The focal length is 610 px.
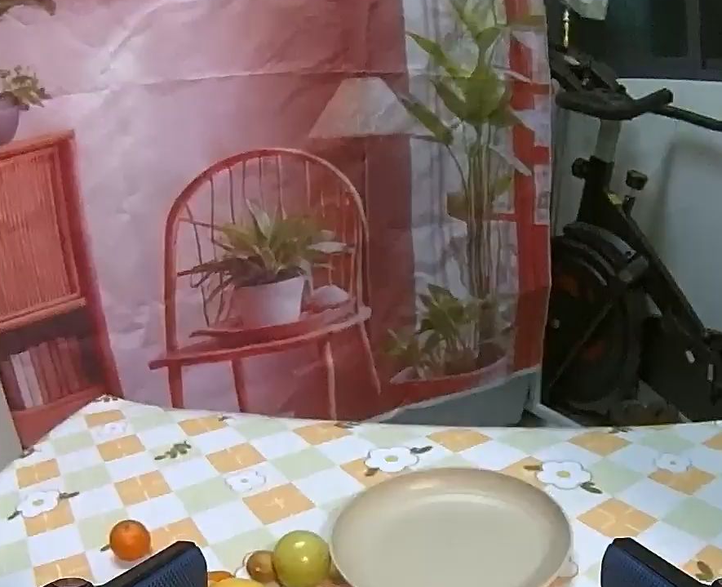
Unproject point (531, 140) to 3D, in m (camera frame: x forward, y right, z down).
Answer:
(1.363, 0.389, -0.370)

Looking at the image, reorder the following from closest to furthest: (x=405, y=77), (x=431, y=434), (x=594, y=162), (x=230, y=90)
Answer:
(x=431, y=434)
(x=230, y=90)
(x=405, y=77)
(x=594, y=162)

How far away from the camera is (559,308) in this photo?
154.5 centimetres

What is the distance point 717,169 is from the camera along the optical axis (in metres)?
1.36

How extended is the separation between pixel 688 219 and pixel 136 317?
1359 millimetres

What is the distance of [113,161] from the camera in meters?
0.95

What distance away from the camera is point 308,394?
122.3 cm

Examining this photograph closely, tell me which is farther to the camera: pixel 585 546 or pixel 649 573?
pixel 585 546

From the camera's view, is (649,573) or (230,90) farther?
(230,90)

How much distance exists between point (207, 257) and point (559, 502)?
2.502ft

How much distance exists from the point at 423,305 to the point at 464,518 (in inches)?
33.14

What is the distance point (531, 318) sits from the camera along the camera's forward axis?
1.47 m

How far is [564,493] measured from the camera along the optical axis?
1.733 ft

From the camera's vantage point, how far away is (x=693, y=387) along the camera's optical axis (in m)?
1.23

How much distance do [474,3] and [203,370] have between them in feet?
3.12

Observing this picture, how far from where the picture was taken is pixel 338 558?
1.425ft

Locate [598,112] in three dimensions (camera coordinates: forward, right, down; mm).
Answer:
(1146, 472, -387)

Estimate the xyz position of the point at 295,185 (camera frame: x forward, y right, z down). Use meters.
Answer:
(1.124, -0.122, -0.202)

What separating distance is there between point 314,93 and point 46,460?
2.553 ft

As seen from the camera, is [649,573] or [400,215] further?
[400,215]

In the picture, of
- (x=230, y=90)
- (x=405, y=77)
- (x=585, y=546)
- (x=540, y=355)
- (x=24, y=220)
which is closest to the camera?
(x=585, y=546)

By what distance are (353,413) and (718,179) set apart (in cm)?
109.1

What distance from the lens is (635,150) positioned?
62.80 inches
